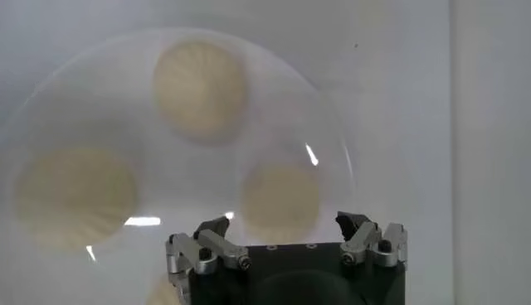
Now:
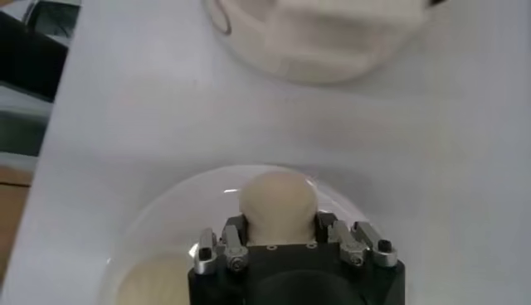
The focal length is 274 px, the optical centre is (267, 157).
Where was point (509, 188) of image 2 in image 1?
[434, 63]
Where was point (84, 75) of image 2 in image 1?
out of view
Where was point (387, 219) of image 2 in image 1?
[333, 96]
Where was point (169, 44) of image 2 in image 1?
out of view
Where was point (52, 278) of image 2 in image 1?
out of view
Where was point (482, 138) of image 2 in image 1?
[413, 15]
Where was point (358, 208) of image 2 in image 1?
[306, 86]
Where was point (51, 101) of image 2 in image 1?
out of view
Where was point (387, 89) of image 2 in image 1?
out of view
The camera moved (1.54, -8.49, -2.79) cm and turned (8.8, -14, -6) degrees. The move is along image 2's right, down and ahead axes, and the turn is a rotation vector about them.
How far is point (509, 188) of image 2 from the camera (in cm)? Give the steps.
Match in image 1: (434, 63)
Lens distortion: small
Without the rotation = (434, 63) rotated by (-8.8, 14, 6) degrees = (543, 118)
Shift in y = 118 - 188 = -70 px
Pixels from centre = 118 - 157 = -39 px
Depth = (focal length * move down - pixels from centre * move ahead) / shift = (274 * (-8.49) - (-39) * (-2.79)) / (-70) = (-2326.26 - 108.81) / (-70) = -2435.07 / (-70) = 34.8 cm
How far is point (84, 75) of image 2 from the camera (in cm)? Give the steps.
Match in image 1: out of view, so can't triangulate
Estimated depth: about 32.3 cm
